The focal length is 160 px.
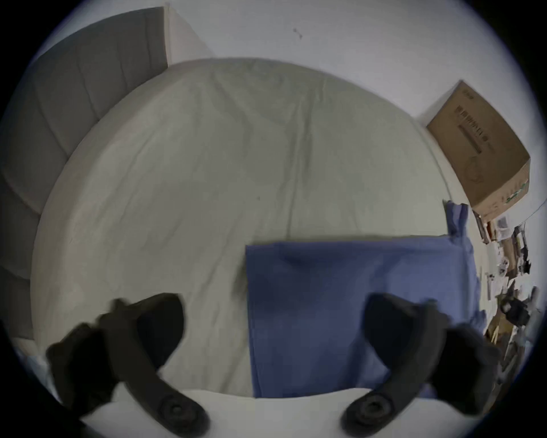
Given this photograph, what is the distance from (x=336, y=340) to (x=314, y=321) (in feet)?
0.114

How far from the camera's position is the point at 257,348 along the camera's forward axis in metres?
0.128

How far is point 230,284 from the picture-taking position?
0.156m

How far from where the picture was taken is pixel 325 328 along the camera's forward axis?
0.445 ft

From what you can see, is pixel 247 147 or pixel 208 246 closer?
pixel 208 246

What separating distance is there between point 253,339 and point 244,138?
0.280 metres

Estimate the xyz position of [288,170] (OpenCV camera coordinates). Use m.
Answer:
(0.020, -0.068, 0.218)

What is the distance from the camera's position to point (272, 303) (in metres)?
0.148

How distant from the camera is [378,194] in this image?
210mm

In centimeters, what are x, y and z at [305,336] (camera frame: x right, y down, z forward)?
(3.2, 11.6, 13.3)

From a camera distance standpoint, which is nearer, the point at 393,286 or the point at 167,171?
the point at 393,286

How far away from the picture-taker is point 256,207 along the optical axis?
192 millimetres

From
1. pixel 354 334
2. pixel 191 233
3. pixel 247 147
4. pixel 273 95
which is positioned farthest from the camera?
pixel 273 95

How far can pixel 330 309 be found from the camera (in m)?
0.144

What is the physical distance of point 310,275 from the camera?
0.521ft

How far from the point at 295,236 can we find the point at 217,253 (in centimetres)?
8.7

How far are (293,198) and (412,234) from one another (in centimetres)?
18.8

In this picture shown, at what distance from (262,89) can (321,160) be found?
0.310 metres

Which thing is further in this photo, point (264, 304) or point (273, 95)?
point (273, 95)

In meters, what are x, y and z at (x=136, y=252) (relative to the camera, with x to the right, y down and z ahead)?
(-0.182, 0.043, 0.161)

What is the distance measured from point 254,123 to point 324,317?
12.51 inches

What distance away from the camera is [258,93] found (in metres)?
0.332

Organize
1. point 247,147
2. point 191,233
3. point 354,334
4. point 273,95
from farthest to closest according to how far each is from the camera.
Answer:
point 273,95, point 247,147, point 191,233, point 354,334
